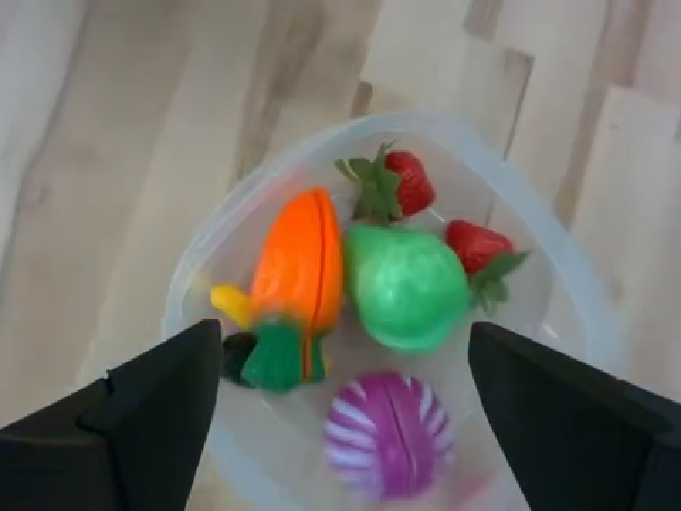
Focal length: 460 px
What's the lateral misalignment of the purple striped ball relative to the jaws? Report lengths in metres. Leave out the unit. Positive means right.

0.024

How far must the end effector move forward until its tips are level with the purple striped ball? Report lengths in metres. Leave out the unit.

0.058

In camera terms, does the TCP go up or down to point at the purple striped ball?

down

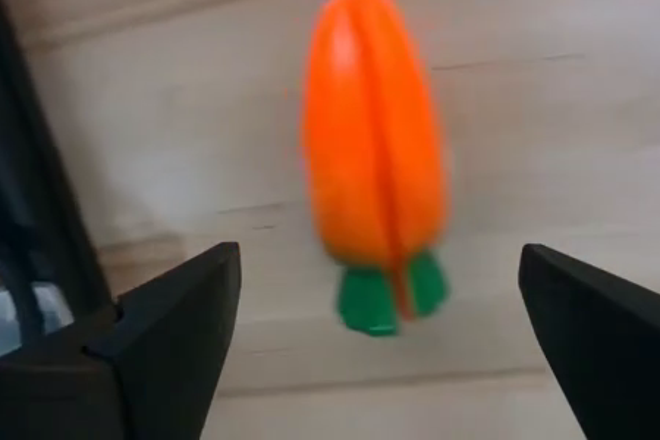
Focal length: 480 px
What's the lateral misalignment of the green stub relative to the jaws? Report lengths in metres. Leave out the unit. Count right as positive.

-0.002

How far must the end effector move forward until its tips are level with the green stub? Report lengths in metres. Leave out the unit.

0.022

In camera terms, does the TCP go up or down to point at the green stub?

down

